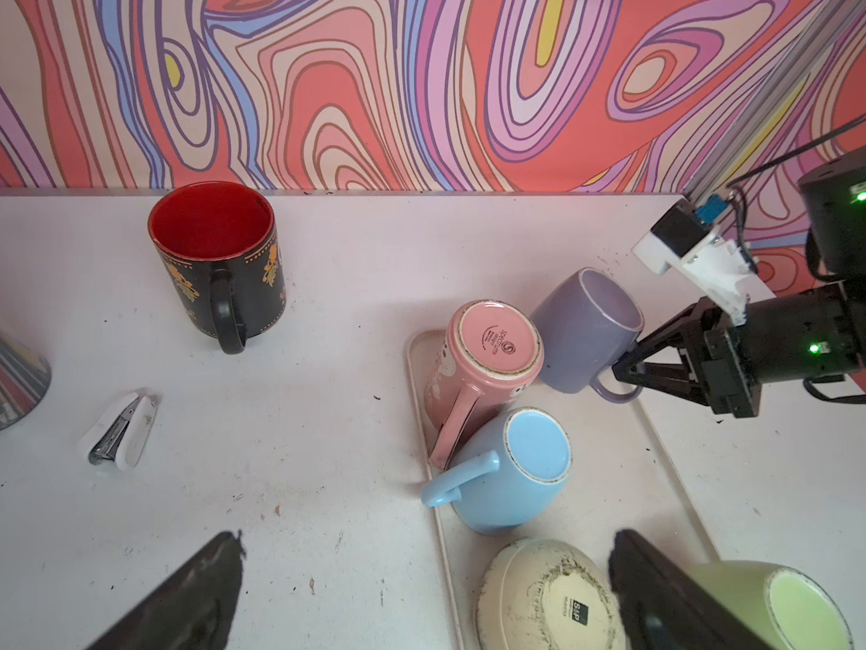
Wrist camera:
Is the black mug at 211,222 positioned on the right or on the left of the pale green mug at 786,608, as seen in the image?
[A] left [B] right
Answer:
[A] left
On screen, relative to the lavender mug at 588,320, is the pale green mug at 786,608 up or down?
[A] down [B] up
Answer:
[A] down
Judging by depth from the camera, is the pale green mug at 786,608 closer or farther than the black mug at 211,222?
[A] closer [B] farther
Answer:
[A] closer
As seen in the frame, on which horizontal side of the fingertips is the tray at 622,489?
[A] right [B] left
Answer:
[A] right
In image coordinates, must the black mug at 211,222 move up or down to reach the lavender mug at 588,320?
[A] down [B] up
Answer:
[A] down
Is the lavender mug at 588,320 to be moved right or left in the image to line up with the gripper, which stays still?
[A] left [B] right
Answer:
[A] left
